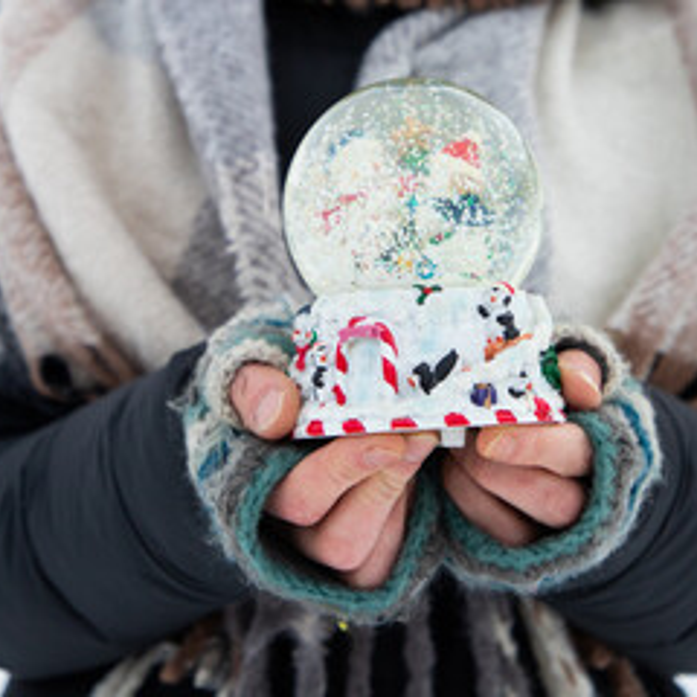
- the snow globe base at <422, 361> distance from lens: 20.6 inches.
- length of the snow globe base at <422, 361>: 3.7 inches.
